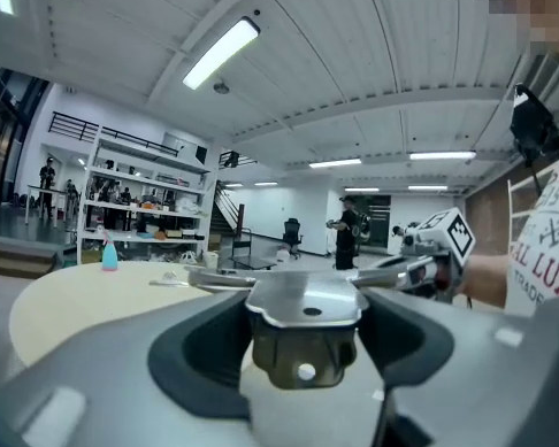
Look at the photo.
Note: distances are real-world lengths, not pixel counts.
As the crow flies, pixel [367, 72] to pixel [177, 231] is 2.84 m.
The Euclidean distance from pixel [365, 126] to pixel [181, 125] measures 2.74 m.
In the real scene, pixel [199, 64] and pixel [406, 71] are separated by 1.83 m, point to point.
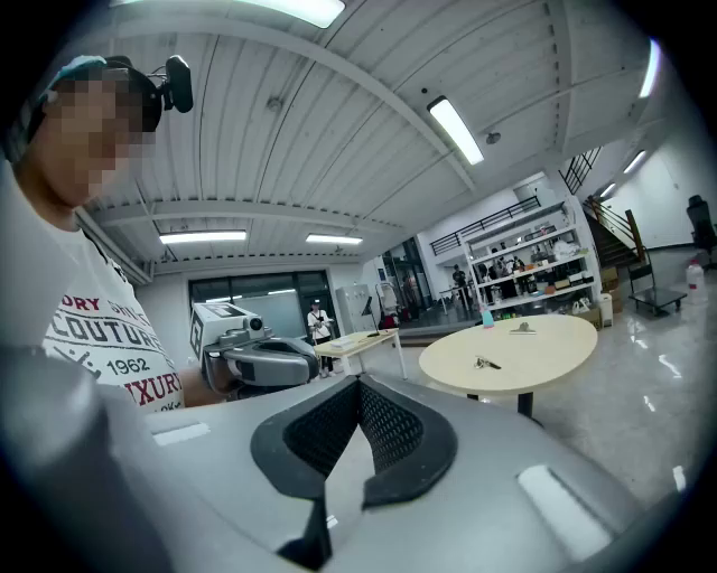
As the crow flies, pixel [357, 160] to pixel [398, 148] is 0.42 m.
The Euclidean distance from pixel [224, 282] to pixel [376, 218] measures 3.07 m.
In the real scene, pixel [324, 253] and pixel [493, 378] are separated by 3.66 m, point to point.
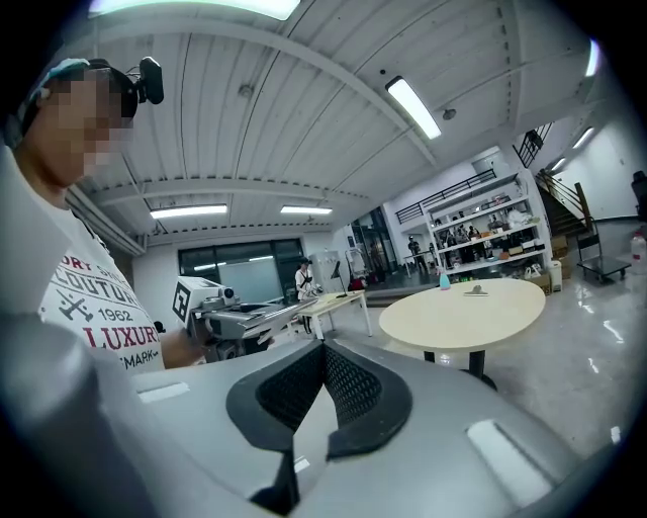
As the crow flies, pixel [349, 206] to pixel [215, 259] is 3.19 m.
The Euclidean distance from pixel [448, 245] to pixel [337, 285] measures 2.53 m.
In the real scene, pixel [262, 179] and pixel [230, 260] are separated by 2.05 m, point to point.
